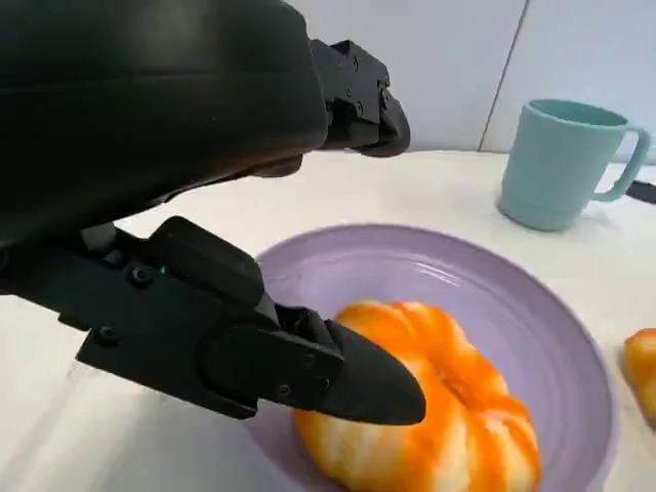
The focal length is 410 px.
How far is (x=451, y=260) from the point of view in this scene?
0.924 ft

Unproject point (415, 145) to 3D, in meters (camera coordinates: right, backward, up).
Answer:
(0.100, -0.494, 0.126)

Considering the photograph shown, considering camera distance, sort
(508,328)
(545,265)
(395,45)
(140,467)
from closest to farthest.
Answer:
(140,467) → (508,328) → (545,265) → (395,45)

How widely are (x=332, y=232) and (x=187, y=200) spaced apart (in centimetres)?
15.1

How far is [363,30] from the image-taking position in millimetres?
407

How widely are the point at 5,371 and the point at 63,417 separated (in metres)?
0.047

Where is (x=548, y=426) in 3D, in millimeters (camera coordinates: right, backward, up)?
(105, -194, -88)

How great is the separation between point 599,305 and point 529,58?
0.279m

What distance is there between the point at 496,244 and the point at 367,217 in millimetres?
111

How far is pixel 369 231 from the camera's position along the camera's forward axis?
0.958 feet

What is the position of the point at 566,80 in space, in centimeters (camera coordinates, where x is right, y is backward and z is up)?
(25.4, -43.7, 18.4)

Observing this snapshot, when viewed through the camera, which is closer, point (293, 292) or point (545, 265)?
point (293, 292)

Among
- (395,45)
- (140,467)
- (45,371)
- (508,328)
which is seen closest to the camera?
(140,467)

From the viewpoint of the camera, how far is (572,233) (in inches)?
14.27

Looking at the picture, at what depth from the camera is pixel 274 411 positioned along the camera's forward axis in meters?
0.185

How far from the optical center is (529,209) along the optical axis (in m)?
0.351

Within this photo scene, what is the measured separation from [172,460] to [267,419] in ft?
0.147

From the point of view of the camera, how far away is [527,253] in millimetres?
330

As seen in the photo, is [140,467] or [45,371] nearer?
[140,467]

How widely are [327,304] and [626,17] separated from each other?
0.419 metres

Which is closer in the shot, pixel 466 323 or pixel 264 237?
pixel 466 323

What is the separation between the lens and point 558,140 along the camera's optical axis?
12.16 inches

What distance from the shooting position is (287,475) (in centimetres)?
15.2
